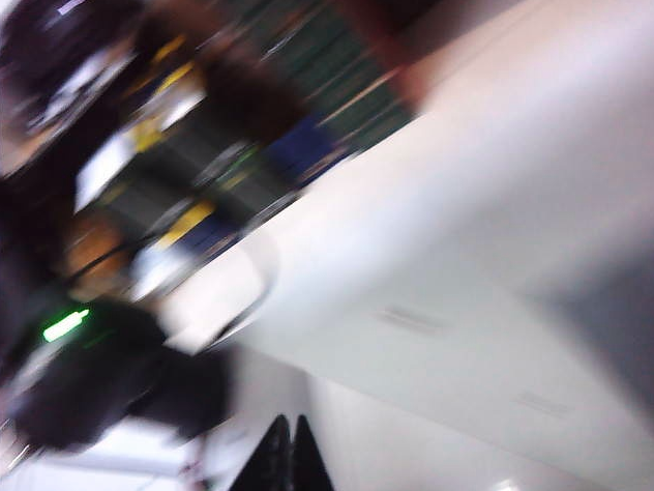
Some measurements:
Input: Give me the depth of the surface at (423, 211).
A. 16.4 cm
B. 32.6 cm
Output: B. 32.6 cm
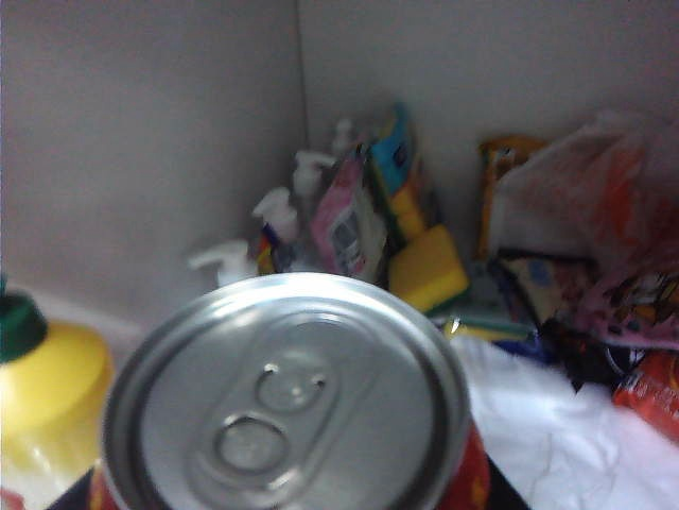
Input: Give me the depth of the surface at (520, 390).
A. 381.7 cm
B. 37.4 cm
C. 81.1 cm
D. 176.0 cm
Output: B. 37.4 cm
